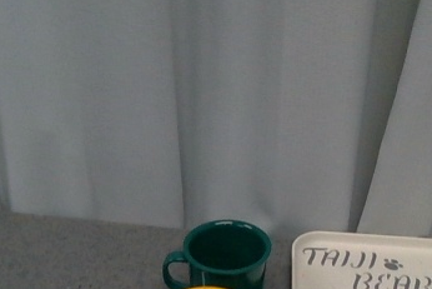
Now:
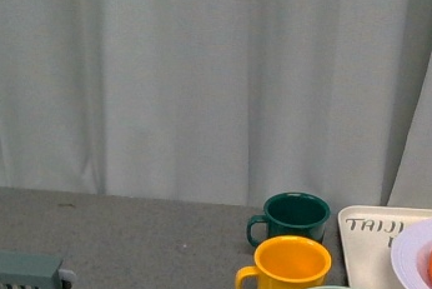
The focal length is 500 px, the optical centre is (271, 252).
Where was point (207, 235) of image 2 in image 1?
[123, 270]
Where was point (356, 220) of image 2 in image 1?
[316, 250]
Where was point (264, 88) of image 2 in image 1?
[195, 81]
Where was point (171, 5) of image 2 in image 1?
out of view
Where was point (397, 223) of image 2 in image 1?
[368, 254]
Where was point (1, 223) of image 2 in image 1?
out of view
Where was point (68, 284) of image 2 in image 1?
out of view
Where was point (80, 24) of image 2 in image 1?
out of view
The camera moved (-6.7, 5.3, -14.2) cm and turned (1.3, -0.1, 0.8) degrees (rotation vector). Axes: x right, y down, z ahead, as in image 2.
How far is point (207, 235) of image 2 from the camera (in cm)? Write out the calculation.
In image 1: (123, 270)
Lens distortion: small
Without the rotation = (123, 270) rotated by (-1.3, 0.1, -0.8) degrees = (124, 283)
Disparity in x = 124 − 207 = -83 px
Pixels from centre = 124 − 271 = -147 px
Depth = (focal length × move right − pixels from centre × move ahead) / disparity = (500 × (-6.7) − (-147) × (-14.2)) / (-83) = (-3350 − 2087.4) / (-83) = -5437.4 / (-83) = 65.5 cm
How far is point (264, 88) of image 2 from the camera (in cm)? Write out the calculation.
In image 1: (195, 81)
Lens distortion: small
Without the rotation = (195, 81) rotated by (-1.3, 0.1, -0.8) degrees = (194, 95)
Disparity in x = 194 − 264 = -70 px
Pixels from centre = 194 − 271 = -77 px
Depth = (focal length × move right − pixels from centre × move ahead) / disparity = (500 × (-6.7) − (-77) × (-14.2)) / (-70) = (-3350 − 1093.4) / (-70) = -4443.4 / (-70) = 63.5 cm
